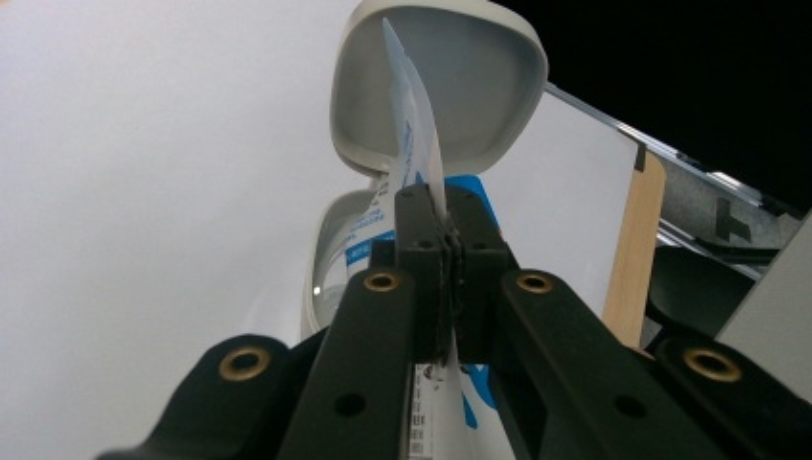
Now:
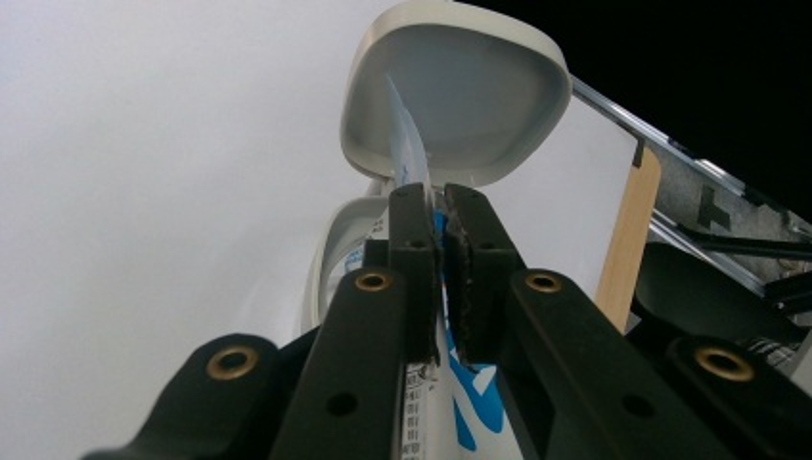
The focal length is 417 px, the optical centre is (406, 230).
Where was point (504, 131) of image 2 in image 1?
[491, 118]
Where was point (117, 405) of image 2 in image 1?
[121, 417]
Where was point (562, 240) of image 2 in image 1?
[568, 244]
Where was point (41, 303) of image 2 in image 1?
[48, 318]
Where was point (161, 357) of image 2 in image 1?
[165, 369]
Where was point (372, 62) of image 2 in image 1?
[355, 52]
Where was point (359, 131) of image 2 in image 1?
[348, 125]
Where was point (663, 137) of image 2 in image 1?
[671, 151]
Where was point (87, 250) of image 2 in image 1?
[94, 266]
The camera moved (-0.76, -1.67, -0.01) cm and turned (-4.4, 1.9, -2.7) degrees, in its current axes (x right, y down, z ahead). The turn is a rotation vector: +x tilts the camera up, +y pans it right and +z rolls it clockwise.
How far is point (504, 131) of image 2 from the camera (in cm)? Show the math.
In image 1: (491, 118)
Lens distortion: small
With the camera's turn undone = (491, 118) rotated by (4.4, -1.9, 2.7) degrees = (485, 88)
Parallax in y = 88 - 131 = -43 px
Pixels from centre = 88 - 230 = -142 px
Depth = (focal length · move down - pixels from centre · move ahead) / parallax = (417 · (-1.67) - (-142) · (-0.01)) / (-43) = (-696.39 - 1.42) / (-43) = -697.81 / (-43) = 16.2 cm
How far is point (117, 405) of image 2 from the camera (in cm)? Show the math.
In image 1: (121, 417)
Lens distortion: small
With the camera's turn undone = (121, 417) rotated by (4.4, -1.9, 2.7) degrees = (101, 370)
Parallax in y = 370 - 405 = -35 px
Pixels from centre = 370 - 230 = 140 px
Depth = (focal length · move down - pixels from centre · move ahead) / parallax = (417 · (-1.67) - 140 · (-0.01)) / (-35) = (-696.39 - (-1.4)) / (-35) = -694.99 / (-35) = 19.9 cm
